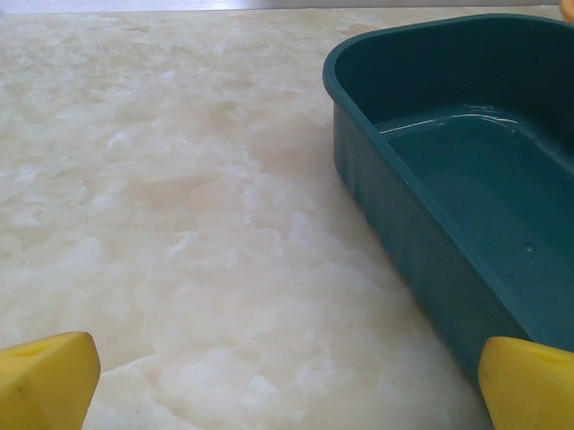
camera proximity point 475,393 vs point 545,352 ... Point 545,352.
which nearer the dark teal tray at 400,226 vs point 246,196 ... The dark teal tray at 400,226.
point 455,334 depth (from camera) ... 14.7 centimetres.
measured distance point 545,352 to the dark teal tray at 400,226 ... 8.2 centimetres.
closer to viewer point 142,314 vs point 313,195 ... Point 142,314.
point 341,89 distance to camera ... 17.1 centimetres.
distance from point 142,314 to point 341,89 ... 13.4 centimetres.
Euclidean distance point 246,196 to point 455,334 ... 12.7 centimetres.
